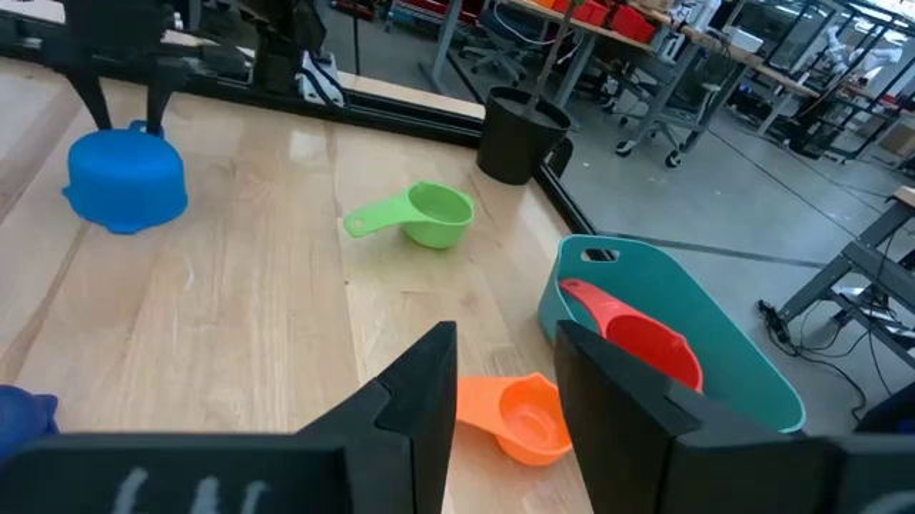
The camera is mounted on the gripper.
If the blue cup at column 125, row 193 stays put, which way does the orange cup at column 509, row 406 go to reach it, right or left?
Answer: Left.
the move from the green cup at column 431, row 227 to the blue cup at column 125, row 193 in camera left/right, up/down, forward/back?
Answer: Left by 0.215 meters, up by 0.017 meters, back by 0.110 meters.
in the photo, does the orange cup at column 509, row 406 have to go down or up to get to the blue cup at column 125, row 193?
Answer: Up.
